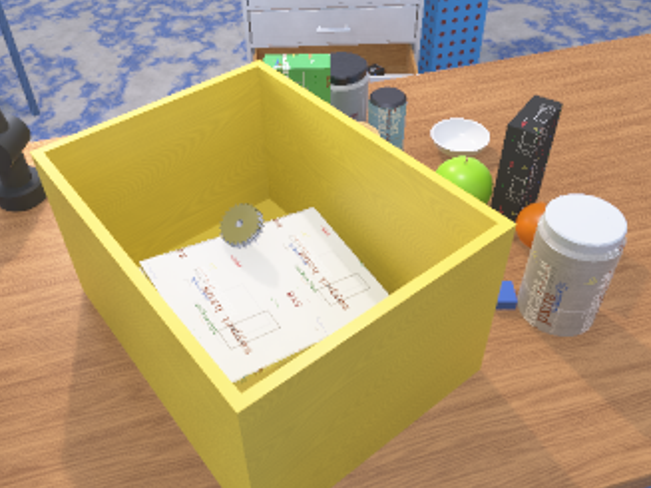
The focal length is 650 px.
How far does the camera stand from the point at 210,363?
486 mm

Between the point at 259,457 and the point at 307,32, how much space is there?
1696mm

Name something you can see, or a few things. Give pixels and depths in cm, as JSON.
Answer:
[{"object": "book", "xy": [265, 291], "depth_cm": 70.5}, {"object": "gear", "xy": [241, 226], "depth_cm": 72.1}, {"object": "bowl", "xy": [460, 138], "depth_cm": 105.2}, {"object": "jar", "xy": [572, 263], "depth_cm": 69.1}]

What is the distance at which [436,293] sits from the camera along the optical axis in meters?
0.562

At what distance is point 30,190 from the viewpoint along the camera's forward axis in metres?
0.927

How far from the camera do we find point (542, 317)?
0.761 meters

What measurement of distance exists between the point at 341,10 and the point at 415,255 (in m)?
1.426

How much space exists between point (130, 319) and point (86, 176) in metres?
0.193

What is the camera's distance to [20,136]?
35.22 inches

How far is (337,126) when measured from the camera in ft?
2.374

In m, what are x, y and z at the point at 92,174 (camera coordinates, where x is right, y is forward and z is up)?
(-0.267, 0.732, 0.080)

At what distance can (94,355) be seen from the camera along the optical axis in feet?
2.492

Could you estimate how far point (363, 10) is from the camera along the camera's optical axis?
6.413 feet

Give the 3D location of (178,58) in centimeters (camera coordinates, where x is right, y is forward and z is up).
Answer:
(-58.1, 251.0, 73.0)
